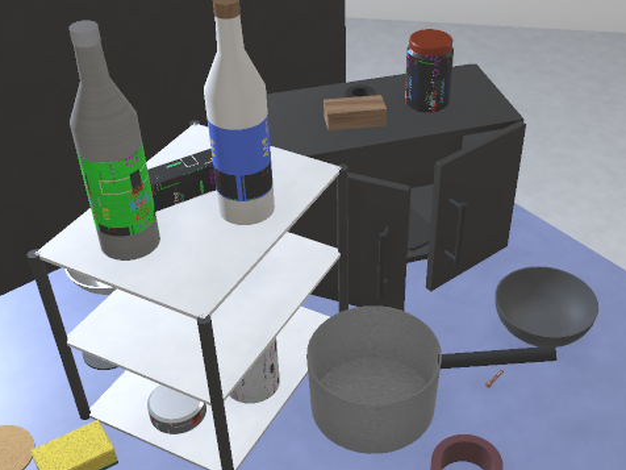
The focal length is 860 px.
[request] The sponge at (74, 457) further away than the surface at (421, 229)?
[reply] No.
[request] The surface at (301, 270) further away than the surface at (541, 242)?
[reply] No.
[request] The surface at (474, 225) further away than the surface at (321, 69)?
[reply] No.
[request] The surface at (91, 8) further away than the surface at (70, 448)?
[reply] Yes.
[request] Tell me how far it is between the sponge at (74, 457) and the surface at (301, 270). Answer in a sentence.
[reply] The Euclidean distance from the sponge at (74, 457) to the surface at (301, 270) measures 0.42 metres.
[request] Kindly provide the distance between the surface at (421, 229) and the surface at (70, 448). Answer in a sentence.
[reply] The estimated distance from the surface at (70, 448) to the surface at (421, 229) is 0.74 metres.
